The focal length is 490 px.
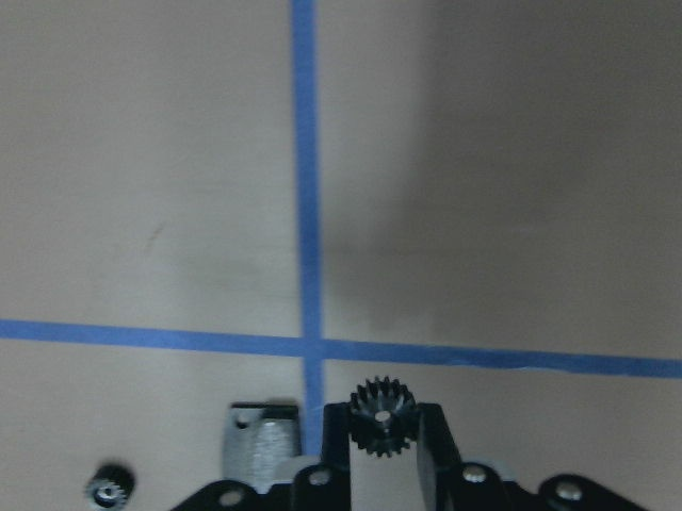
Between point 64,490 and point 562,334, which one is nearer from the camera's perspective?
point 562,334

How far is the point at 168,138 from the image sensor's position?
0.702 ft

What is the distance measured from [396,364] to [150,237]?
129mm

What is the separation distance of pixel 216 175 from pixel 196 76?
42mm

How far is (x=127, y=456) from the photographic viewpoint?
253 millimetres

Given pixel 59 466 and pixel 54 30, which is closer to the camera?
pixel 54 30

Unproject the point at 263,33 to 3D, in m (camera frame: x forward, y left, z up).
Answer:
(0.203, 0.033, 0.092)

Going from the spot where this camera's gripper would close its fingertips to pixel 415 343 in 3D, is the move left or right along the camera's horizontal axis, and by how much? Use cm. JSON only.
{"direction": "right", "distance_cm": 2.1}

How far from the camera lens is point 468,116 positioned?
208 millimetres

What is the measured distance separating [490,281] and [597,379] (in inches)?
2.86

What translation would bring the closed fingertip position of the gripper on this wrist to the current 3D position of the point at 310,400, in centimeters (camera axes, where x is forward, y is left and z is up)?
(8.2, 2.9, -1.3)

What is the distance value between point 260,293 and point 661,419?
204 mm

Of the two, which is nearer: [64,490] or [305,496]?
[305,496]

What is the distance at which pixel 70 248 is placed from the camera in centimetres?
22.7

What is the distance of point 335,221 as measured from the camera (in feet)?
0.72

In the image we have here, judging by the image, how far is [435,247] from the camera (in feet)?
0.73

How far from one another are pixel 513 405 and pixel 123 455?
198 millimetres

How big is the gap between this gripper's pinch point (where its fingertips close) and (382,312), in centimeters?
7.7

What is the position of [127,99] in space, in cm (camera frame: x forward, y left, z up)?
(21.0, 9.2, 6.7)

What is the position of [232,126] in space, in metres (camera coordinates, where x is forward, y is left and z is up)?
(0.212, 0.048, 0.056)

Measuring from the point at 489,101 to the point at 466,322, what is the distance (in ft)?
0.32

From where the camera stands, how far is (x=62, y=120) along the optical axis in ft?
0.70

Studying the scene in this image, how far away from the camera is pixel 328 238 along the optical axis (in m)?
0.22

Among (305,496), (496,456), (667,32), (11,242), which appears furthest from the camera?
(496,456)

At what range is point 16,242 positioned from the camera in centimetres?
22.7

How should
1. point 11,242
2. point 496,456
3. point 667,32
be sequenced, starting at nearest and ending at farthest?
point 667,32 → point 11,242 → point 496,456

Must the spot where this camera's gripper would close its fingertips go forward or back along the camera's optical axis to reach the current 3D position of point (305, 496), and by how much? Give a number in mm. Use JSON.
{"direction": "back", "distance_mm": 54}
